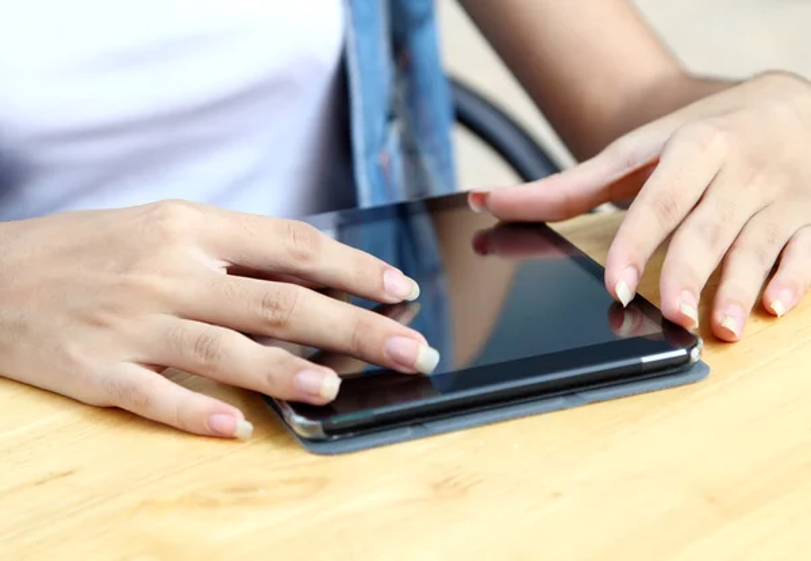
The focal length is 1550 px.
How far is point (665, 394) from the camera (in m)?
0.493
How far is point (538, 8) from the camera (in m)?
0.771
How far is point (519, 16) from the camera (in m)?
0.777
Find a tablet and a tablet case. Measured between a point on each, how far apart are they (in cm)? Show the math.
Tablet: at (485, 319), depth ≈ 52.2 cm
Tablet case: at (496, 414), depth ≈ 48.4 cm
Difference across the image ≈ 2.9 cm
Depth difference = 52.2 - 48.4 = 3.8 cm
Distance = sqrt(difference across the image^2 + depth difference^2) = sqrt(2.9^2 + 3.8^2) = 4.8 cm
